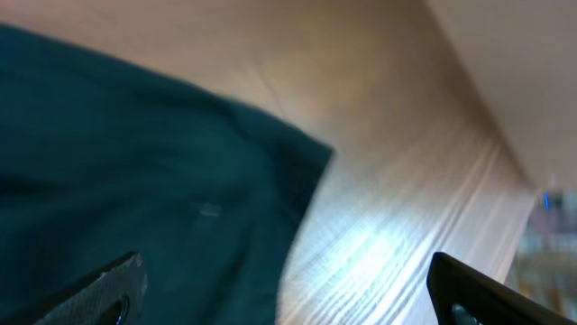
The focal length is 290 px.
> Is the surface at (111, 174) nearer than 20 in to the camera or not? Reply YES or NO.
YES.
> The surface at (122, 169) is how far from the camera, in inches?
About 9.7 in.
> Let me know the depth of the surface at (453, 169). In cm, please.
About 50.2 cm from the camera.
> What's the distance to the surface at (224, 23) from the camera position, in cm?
33.8 cm, roughly.
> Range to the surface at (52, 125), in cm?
Depth: 23.0 cm.
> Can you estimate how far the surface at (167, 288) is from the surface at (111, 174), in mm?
My estimate is 105 mm.
